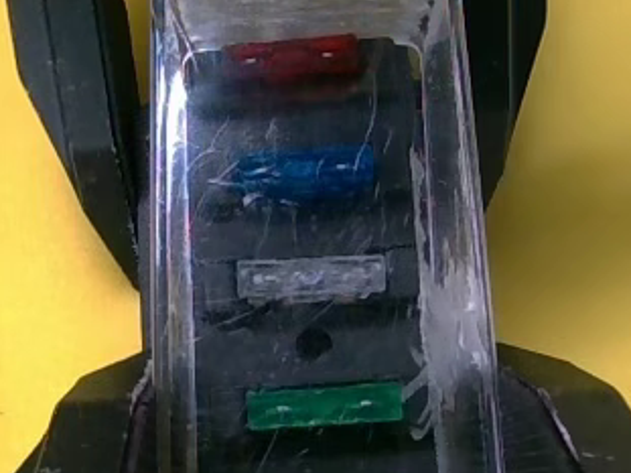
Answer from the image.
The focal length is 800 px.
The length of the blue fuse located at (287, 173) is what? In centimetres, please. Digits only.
1.7
